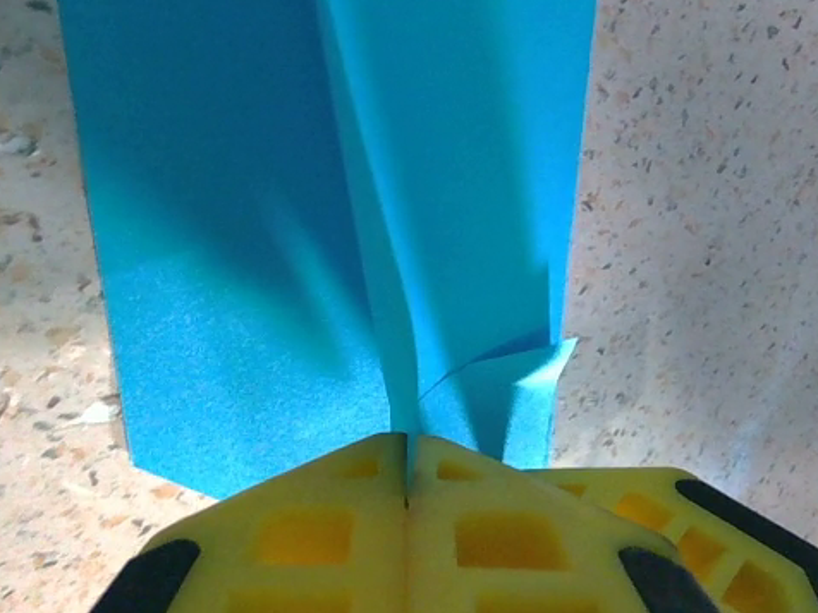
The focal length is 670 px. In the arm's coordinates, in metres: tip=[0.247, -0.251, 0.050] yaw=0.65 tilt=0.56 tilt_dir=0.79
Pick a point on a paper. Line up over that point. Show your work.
Paper: pixel (363, 74)
Spot straight below the gripper: (304, 351)
Error right in the image ≈ 0.014 m
Error up in the image ≈ 0.048 m
Image right, in the arm's axes = (cos(yaw), sin(yaw)) = (cos(0.65), sin(0.65)) = (0.796, 0.605)
Image up, in the arm's axes = (-sin(yaw), cos(yaw)) = (-0.605, 0.796)
Move = error right · image right + error up · image up = 0.014 · (0.796, 0.605) + 0.048 · (-0.605, 0.796) = (-0.018, 0.047) m
New position = tip + move = (0.247, -0.251) + (-0.018, 0.047) = (0.229, -0.204) m
Length of the move = √((-0.018)² + 0.047²) = 0.050 m
Already lined up (within 0.02 m)? 0.050 ≥ 0.02, so no
